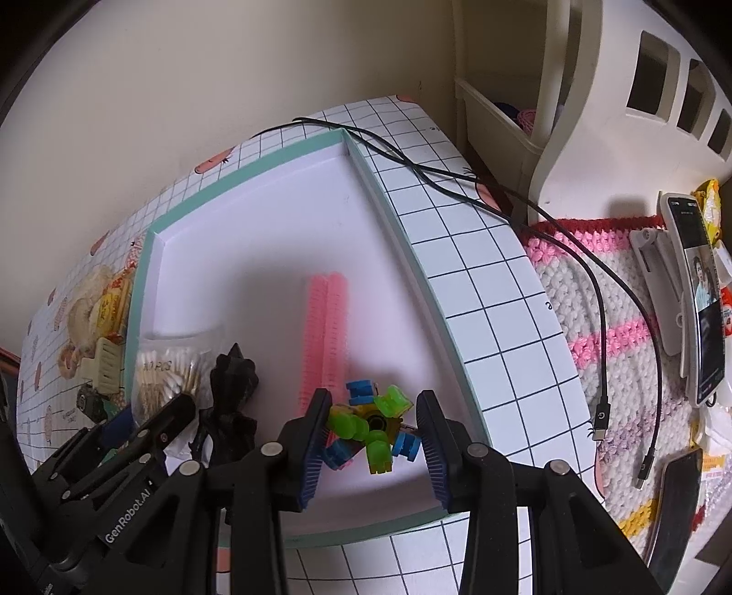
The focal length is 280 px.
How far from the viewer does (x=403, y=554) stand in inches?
4.61

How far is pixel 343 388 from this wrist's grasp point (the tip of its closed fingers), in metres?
0.02

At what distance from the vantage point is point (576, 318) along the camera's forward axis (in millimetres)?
154

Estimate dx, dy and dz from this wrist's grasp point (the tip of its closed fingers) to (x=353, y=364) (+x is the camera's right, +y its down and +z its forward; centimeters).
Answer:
(-0.9, -1.0, 3.3)

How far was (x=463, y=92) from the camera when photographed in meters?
0.28

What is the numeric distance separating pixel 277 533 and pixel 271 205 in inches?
9.53

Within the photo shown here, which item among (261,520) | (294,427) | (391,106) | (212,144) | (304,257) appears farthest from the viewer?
(212,144)

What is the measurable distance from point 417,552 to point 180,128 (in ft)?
1.75

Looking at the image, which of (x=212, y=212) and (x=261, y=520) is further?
(x=212, y=212)

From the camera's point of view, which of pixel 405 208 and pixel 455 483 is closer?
pixel 455 483

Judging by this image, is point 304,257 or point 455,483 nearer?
point 455,483

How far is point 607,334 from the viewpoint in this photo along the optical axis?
14.1 centimetres

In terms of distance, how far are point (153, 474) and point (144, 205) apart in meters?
0.42

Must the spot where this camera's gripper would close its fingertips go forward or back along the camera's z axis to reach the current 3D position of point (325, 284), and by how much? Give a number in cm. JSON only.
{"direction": "forward", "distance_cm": 3.1}

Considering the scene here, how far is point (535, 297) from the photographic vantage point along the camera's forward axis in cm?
15.9

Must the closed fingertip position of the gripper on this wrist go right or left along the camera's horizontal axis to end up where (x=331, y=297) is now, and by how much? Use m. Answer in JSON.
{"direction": "left", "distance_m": 0.022}

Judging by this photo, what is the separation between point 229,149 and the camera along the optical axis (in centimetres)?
29.9

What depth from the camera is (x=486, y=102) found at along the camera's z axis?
23.2cm

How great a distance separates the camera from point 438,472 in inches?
3.00

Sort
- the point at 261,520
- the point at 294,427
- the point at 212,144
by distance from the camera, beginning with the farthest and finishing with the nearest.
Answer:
the point at 212,144 > the point at 294,427 > the point at 261,520

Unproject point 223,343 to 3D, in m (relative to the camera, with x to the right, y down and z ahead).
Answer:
(-0.103, 0.018, 0.184)

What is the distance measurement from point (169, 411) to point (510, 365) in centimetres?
19.4

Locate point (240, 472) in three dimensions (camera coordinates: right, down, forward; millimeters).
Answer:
(-35, 42, 64)

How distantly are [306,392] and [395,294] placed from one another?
0.261ft

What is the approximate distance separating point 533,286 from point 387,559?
0.19 meters

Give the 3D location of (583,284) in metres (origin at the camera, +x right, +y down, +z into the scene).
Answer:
(0.155, -0.024, 0.160)

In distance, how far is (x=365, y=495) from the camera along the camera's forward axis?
132 mm
